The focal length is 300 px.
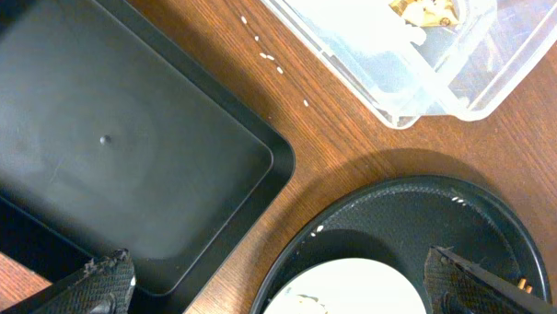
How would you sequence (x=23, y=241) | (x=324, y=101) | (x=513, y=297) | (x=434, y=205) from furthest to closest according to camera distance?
(x=434, y=205)
(x=324, y=101)
(x=23, y=241)
(x=513, y=297)

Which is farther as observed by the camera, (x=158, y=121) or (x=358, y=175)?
(x=358, y=175)

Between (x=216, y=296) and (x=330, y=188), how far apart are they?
147 millimetres

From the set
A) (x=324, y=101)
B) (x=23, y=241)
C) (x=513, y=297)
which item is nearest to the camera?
(x=513, y=297)

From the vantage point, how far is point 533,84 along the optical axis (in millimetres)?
354

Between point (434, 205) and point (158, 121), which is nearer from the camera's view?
point (158, 121)

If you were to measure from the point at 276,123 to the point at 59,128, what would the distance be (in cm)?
18.0

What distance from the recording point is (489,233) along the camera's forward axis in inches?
13.38

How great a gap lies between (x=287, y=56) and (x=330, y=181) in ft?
0.42

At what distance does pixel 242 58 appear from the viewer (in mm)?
273

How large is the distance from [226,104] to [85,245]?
6.54 inches

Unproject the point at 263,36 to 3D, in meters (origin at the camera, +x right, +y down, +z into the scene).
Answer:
(-0.014, -0.112, 0.277)

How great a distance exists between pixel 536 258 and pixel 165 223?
40.5 centimetres

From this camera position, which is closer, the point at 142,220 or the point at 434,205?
the point at 142,220

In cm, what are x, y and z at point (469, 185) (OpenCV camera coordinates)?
(20.5, 3.1, 31.6)

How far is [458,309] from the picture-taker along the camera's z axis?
0.08m

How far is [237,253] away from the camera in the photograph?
0.28m

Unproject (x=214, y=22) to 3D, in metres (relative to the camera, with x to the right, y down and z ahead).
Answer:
(-0.057, -0.120, 0.266)

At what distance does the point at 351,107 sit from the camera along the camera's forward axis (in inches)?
11.80

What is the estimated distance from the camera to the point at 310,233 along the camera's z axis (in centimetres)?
28.5

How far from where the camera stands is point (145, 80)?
253mm

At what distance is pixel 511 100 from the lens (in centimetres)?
34.7

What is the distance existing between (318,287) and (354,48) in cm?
23.3
